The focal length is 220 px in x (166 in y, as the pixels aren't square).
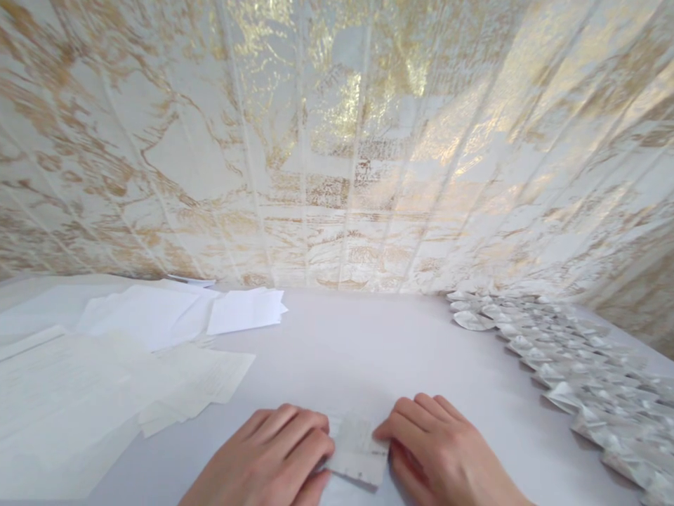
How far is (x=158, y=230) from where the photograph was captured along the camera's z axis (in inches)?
14.89

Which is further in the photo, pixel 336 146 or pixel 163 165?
pixel 163 165

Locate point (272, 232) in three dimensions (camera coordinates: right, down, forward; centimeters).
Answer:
(-10.1, -4.2, 36.6)

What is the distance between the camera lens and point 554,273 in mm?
445

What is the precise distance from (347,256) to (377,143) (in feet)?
0.756

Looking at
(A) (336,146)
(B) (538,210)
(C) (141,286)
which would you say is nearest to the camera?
(A) (336,146)

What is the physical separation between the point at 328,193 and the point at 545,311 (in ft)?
1.859

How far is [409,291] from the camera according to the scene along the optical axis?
1.569 feet

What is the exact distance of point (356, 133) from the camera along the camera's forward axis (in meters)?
0.258

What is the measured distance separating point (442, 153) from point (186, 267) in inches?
19.29

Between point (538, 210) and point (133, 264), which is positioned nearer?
point (538, 210)

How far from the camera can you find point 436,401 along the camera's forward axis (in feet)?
0.713

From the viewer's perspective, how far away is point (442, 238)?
37.3cm

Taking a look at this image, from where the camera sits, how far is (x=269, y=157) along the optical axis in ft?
0.939

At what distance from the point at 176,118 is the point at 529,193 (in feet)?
1.576

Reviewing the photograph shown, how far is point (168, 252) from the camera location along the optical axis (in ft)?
1.363

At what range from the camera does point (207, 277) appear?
464mm

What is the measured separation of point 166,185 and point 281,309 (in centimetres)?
29.8

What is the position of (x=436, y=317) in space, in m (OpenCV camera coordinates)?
(0.199, 0.170, 0.417)

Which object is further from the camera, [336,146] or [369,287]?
[369,287]

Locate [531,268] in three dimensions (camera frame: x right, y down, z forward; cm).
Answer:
(41.8, 4.4, 43.2)

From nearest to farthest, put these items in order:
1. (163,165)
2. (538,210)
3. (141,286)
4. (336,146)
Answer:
(336,146)
(163,165)
(538,210)
(141,286)

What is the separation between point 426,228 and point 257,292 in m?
0.352
